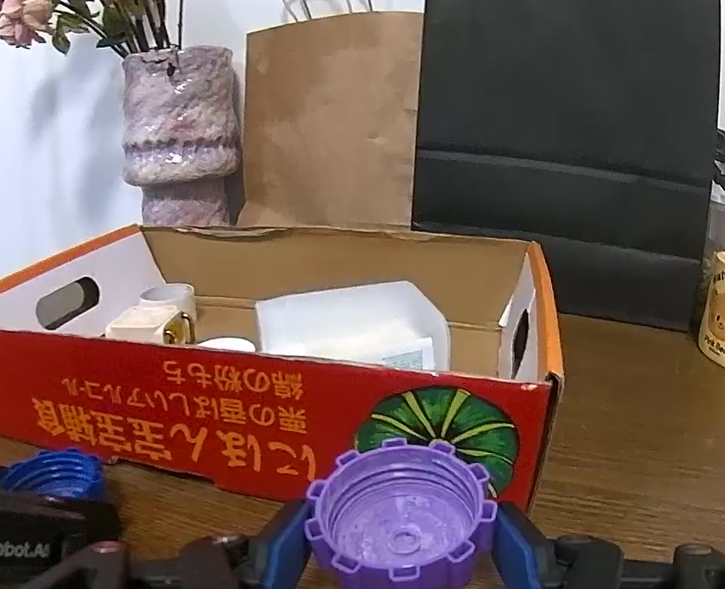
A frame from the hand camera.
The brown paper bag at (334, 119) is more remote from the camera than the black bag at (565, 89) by 0.12 metres.
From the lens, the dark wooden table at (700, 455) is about 0.25 metres away.
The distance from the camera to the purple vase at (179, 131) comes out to 0.54 metres.
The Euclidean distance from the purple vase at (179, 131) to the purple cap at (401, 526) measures 0.51 metres.
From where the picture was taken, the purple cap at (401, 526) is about 0.14 metres away.
